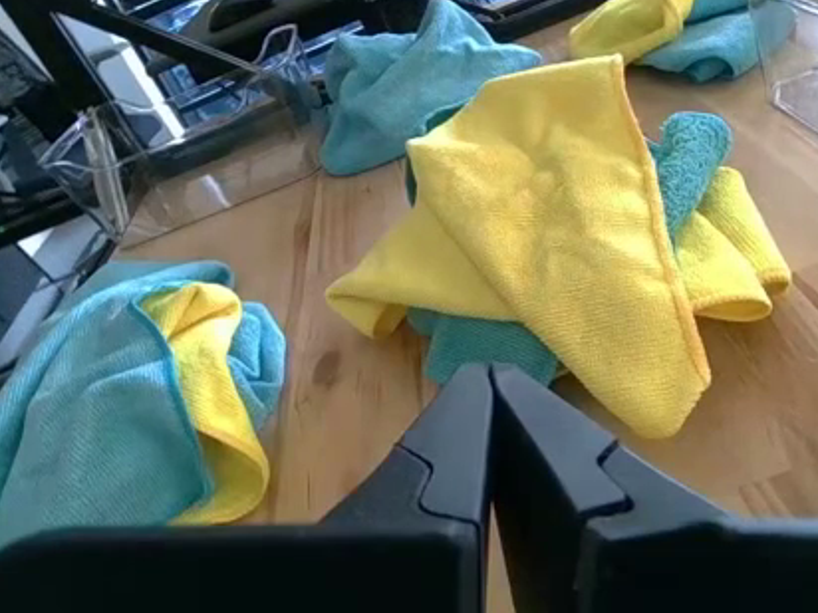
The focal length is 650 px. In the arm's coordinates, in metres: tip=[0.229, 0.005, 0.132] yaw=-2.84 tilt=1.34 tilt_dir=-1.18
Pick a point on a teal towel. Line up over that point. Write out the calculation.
Teal towel: pixel (78, 451)
Going straight down, the gripper lands: below the image
Gap right in the image ≈ -0.212 m
Gap up in the image ≈ 0.112 m
Image right, in the arm's axes = (cos(yaw), sin(yaw)) = (cos(-2.84), sin(-2.84)) = (-0.955, -0.297)
Image up, in the arm's axes = (-sin(yaw), cos(yaw)) = (0.297, -0.955)
Move = gap right × image right + gap up × image up = -0.212 × (-0.955, -0.297) + 0.112 × (0.297, -0.955) = (0.236, -0.044) m
Goal = tip + move = (0.229, 0.005) + (0.236, -0.044) = (0.465, -0.039) m
Length of the move = √(0.236² + (-0.044)²) = 0.240 m
Already lined up (within 0.02 m)? 0.240 ≥ 0.02, so no
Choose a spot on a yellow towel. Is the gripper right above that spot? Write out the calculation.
Yellow towel: pixel (193, 312)
Going straight down, the gripper lands: below the image
Gap right in the image ≈ -0.186 m
Gap up in the image ≈ 0.206 m
Image right, in the arm's axes = (cos(yaw), sin(yaw)) = (cos(-2.84), sin(-2.84)) = (-0.955, -0.297)
Image up, in the arm's axes = (-sin(yaw), cos(yaw)) = (0.297, -0.955)
Move = gap right × image right + gap up × image up = -0.186 × (-0.955, -0.297) + 0.206 × (0.297, -0.955) = (0.239, -0.141) m
Goal = tip + move = (0.229, 0.005) + (0.239, -0.141) = (0.468, -0.136) m
Length of the move = √(0.239² + (-0.141)²) = 0.277 m
Lined up (within 0.02 m)? 0.277 ≥ 0.02, so no
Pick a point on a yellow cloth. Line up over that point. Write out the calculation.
Yellow cloth: pixel (529, 243)
Going straight down, the gripper lands: below the image
Gap right in the image ≈ 0.003 m
Gap up in the image ≈ 0.169 m
Image right, in the arm's axes = (cos(yaw), sin(yaw)) = (cos(-2.84), sin(-2.84)) = (-0.955, -0.297)
Image up, in the arm's axes = (-sin(yaw), cos(yaw)) = (0.297, -0.955)
Move = gap right × image right + gap up × image up = 0.003 × (-0.955, -0.297) + 0.169 × (0.297, -0.955) = (0.047, -0.162) m
Goal = tip + move = (0.229, 0.005) + (0.047, -0.162) = (0.276, -0.157) m
Length of the move = √(0.047² + (-0.162)²) = 0.169 m
Already lined up (within 0.02 m)? 0.169 ≥ 0.02, so no
